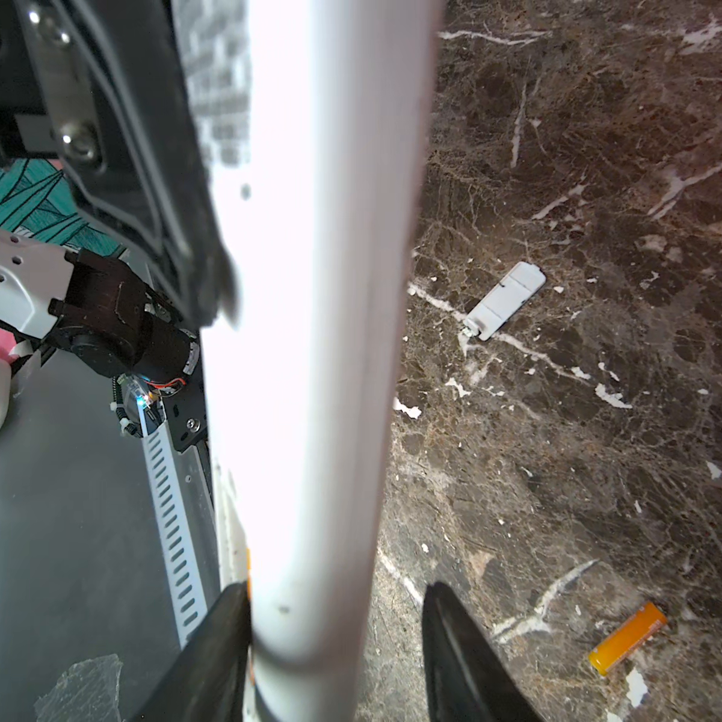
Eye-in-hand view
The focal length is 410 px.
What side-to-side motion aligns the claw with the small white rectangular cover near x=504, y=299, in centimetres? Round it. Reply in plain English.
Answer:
The horizontal offset in the image from the tool tip to the small white rectangular cover is 13 cm right.
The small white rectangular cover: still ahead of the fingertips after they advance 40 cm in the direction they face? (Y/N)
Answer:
N
